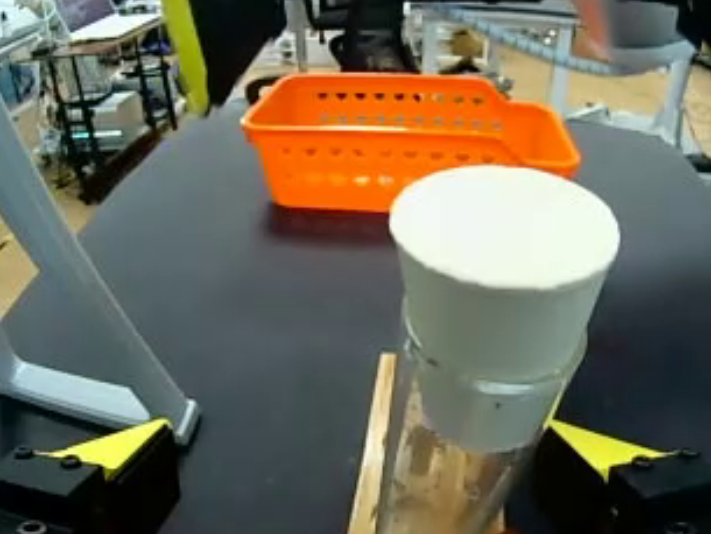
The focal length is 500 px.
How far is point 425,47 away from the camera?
5.505ft

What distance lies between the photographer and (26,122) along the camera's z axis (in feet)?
10.035

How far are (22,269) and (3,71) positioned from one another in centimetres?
300.3

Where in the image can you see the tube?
(453, 455)

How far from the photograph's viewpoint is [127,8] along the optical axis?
1867 mm

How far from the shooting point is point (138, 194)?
49.6 centimetres

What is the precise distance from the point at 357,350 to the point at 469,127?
30.7 centimetres

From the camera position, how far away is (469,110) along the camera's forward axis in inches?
19.78

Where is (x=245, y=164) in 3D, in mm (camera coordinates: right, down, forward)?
(-122, -114, 534)

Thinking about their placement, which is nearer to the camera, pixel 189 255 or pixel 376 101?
pixel 189 255

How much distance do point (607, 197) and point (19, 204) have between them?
1.622 feet

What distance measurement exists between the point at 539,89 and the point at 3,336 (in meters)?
3.270

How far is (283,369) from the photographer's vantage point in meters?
0.310

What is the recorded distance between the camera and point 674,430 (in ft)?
0.815

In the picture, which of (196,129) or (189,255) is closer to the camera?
(189,255)

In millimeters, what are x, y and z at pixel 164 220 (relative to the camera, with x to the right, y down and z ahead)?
(-184, -44, 451)

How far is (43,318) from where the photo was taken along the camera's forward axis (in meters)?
0.347

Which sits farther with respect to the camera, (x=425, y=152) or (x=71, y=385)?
(x=425, y=152)
